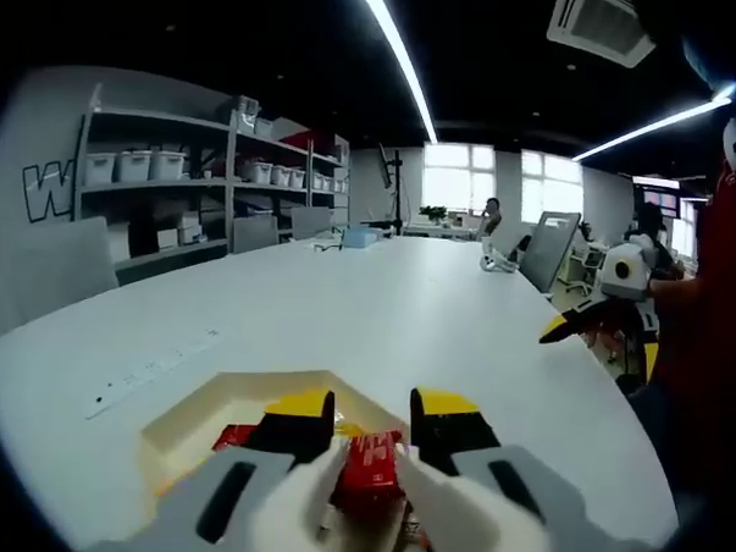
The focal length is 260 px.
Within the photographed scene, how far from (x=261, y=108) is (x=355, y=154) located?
9.350 feet

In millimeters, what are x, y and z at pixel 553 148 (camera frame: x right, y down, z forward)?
(4135, -2854, 4093)

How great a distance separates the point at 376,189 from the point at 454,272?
4.98 meters

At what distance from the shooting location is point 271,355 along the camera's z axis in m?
0.32

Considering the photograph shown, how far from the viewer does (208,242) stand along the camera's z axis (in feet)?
6.41

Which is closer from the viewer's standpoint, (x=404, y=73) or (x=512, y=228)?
(x=404, y=73)

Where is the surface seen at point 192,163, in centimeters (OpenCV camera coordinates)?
(-195.9, -126.1, 216.9)

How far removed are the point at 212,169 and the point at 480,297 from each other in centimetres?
305.0

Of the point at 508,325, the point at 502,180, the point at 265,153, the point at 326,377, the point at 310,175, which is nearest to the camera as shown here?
the point at 326,377

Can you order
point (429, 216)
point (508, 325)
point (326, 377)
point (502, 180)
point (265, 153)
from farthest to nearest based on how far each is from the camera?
point (502, 180), point (429, 216), point (265, 153), point (508, 325), point (326, 377)

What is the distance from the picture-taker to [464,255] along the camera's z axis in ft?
3.68

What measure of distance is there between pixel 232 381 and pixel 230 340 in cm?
15.5

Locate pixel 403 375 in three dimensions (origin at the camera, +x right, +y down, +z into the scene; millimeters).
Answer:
(42, 118, 289)

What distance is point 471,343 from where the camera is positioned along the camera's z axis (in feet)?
1.17

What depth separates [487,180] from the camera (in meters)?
5.01

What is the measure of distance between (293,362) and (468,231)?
10.457 ft

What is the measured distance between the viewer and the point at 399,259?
1002mm

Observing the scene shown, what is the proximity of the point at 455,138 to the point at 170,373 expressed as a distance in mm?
6110

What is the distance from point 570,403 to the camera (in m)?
0.20

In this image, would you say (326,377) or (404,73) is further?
(404,73)

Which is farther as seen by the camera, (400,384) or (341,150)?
(341,150)

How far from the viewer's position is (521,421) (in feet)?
0.63

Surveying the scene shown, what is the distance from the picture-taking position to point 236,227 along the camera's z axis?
7.169ft
